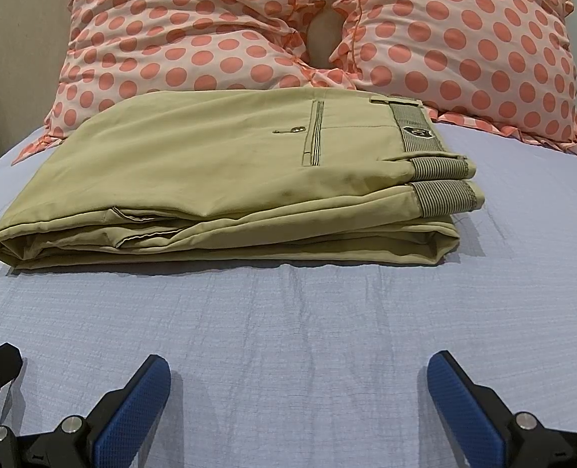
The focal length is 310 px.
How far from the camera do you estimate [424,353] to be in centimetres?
11.1

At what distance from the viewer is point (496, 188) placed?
0.695 ft

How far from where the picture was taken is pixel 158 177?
0.582 ft

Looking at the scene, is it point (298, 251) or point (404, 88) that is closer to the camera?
point (298, 251)

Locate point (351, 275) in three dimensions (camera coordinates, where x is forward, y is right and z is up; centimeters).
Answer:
(14.4, 3.0, -2.0)

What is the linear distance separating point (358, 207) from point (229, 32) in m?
0.39

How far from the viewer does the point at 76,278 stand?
0.15 metres

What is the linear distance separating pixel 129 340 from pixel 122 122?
21.8 cm

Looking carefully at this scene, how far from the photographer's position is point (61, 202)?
15.1 centimetres

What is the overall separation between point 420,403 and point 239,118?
0.792 ft

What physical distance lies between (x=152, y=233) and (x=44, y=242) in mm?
80

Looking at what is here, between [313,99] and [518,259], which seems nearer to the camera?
[518,259]

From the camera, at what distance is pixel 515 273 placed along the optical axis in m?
0.14

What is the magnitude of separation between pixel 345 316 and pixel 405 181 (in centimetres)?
7.5

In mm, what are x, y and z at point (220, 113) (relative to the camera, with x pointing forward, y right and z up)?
(256, -61, 108)

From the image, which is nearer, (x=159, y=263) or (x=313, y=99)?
(x=159, y=263)

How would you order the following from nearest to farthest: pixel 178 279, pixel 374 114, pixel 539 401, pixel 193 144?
pixel 539 401
pixel 178 279
pixel 193 144
pixel 374 114

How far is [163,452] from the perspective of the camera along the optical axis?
83mm

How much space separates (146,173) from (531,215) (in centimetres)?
27.7

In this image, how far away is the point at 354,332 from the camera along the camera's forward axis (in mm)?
121

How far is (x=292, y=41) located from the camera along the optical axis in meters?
0.44

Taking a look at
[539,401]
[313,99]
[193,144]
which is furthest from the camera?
[313,99]

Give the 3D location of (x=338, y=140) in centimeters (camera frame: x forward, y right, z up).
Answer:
(20.8, 3.4, 6.6)
